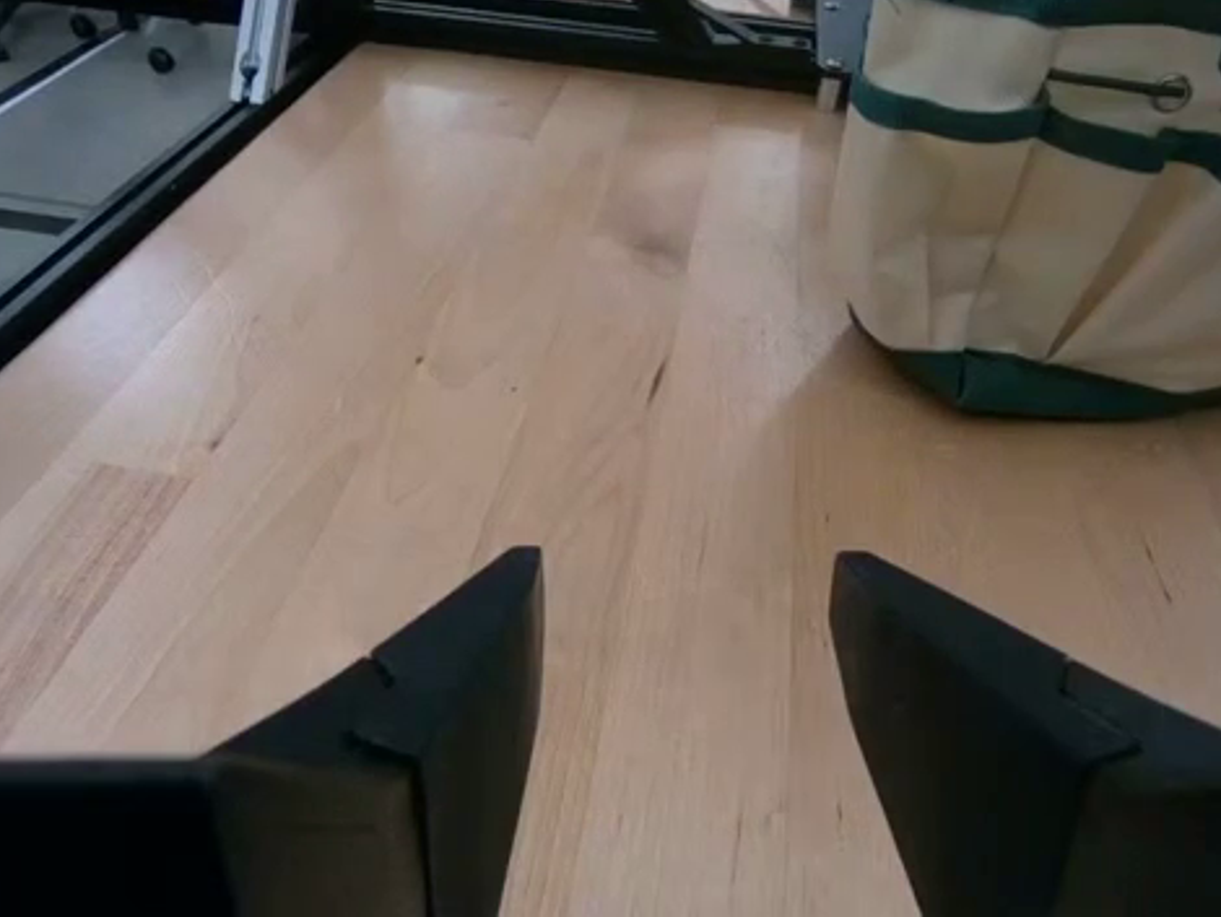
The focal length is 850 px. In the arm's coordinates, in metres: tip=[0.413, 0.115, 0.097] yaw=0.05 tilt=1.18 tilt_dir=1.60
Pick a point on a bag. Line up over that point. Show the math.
Bag: at (1118, 216)
Spot straight below the gripper: (650, 896)
Offset right in the picture ≈ 0.140 m
Offset up in the picture ≈ 0.163 m
Picture right, in the arm's axes = (cos(yaw), sin(yaw)) = (cos(0.05), sin(0.05)) = (0.999, 0.050)
Picture up, in the arm's axes = (-sin(yaw), cos(yaw)) = (-0.050, 0.999)
Move = offset right × picture right + offset up × picture up = 0.140 × (0.999, 0.050) + 0.163 × (-0.050, 0.999) = (0.132, 0.170) m
Goal = tip + move = (0.413, 0.115) + (0.132, 0.170) = (0.545, 0.285) m
Length of the move = √(0.132² + 0.170²) = 0.215 m
Lined up before the move (within 0.02 m)? 0.215 ≥ 0.02, so no
